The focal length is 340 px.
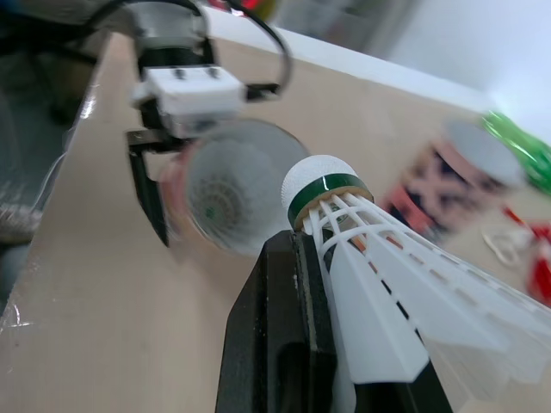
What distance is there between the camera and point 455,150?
253 millimetres

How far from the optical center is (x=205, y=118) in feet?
0.673

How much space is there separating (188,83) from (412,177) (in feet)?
0.644

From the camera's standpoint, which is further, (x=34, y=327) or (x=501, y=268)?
(x=501, y=268)

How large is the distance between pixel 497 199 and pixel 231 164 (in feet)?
0.675

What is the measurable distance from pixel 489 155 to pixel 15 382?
1.197ft

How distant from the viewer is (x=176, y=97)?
0.189 metres

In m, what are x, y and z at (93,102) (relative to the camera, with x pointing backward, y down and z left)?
(-0.374, -0.115, 0.205)

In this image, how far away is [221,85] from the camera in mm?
202

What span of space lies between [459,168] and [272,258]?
23.1cm

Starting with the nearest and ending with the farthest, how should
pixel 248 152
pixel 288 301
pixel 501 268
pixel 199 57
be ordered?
1. pixel 288 301
2. pixel 248 152
3. pixel 199 57
4. pixel 501 268

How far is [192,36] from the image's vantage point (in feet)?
0.847

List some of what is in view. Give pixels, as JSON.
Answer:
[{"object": "lodged shuttlecock", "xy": [212, 202]}]

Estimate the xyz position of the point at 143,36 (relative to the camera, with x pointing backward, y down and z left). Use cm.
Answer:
(-24.5, -12.4, 9.8)

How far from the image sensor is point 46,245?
263 mm

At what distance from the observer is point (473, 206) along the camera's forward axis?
262 millimetres

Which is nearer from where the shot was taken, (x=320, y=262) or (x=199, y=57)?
(x=320, y=262)

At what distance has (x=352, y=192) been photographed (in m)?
0.095
